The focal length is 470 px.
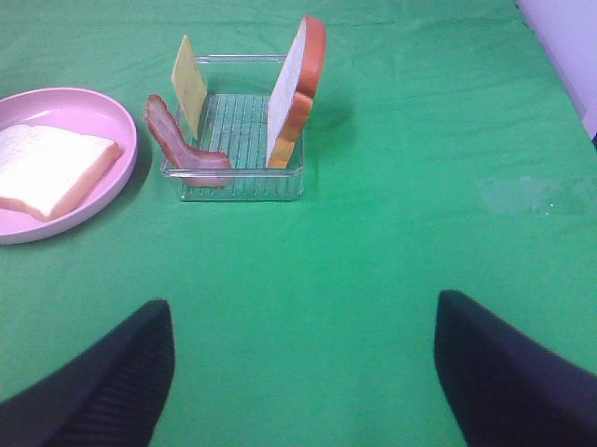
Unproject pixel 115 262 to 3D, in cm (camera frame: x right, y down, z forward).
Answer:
(-16.4, 4.9, 41.9)

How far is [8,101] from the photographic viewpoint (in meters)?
0.524

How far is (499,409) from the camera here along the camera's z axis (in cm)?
8.9

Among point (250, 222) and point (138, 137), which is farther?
point (138, 137)

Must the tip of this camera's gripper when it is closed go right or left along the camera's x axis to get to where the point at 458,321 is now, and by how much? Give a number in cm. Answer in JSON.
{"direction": "right", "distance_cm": 3.6}

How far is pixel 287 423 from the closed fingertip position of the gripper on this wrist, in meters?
0.244

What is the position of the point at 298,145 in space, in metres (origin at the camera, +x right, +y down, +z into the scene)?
(-0.001, -0.065, 0.491)

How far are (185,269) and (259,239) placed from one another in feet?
0.236

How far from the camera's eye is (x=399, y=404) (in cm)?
34.0

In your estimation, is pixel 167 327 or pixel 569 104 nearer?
pixel 167 327

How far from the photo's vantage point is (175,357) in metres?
0.364

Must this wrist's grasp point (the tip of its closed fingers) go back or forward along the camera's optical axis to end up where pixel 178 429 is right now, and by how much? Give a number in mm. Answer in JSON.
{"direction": "forward", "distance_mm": 210}

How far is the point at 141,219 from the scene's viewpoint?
1.479ft

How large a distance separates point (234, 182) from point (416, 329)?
215 millimetres

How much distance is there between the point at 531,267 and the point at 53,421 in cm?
42.1

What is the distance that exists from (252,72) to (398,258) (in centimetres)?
32.5

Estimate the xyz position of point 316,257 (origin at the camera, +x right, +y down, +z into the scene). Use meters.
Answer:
(0.016, 0.046, 0.421)

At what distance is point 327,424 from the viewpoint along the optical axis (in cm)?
33.2

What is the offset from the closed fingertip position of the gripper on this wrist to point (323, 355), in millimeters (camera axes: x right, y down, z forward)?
(19, 84, 243)

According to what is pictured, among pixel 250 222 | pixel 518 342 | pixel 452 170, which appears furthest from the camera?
pixel 452 170

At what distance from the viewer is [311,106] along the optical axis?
424 millimetres

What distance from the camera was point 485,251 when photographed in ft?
1.392

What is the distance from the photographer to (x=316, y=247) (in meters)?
0.429

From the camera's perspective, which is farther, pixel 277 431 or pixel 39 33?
pixel 39 33

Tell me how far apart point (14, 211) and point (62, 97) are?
0.157 m

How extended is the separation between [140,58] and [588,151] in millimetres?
553

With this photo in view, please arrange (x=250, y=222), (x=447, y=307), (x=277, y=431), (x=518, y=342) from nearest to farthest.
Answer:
(x=518, y=342)
(x=447, y=307)
(x=277, y=431)
(x=250, y=222)
